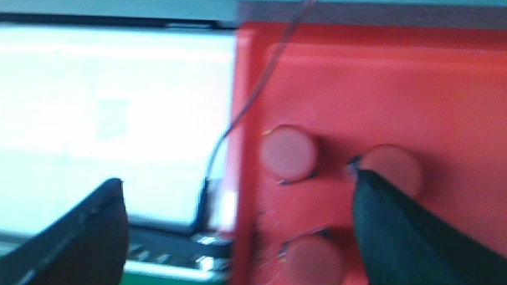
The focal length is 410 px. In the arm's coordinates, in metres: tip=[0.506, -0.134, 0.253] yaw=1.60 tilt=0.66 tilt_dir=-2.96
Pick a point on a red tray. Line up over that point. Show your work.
Red tray: pixel (420, 89)
Spot straight below the gripper: (279, 212)
Offset right in the image ≈ 0.118 m
Offset up in the image ≈ 0.093 m
Image right, in the arm's axes = (cos(yaw), sin(yaw)) = (cos(1.60), sin(1.60)) = (-0.029, 1.000)
Image up, in the arm's axes = (-sin(yaw), cos(yaw)) = (-1.000, -0.029)
Move = offset right × image right + offset up × image up = 0.118 × (-0.029, 1.000) + 0.093 × (-1.000, -0.029) = (-0.096, 0.115) m
Goal = tip + move = (0.506, -0.134) + (-0.096, 0.115) = (0.410, -0.019) m
Distance to move = √((-0.096)² + 0.115²) = 0.150 m
Lined up to begin with (within 0.02 m)? 0.150 ≥ 0.02, so no
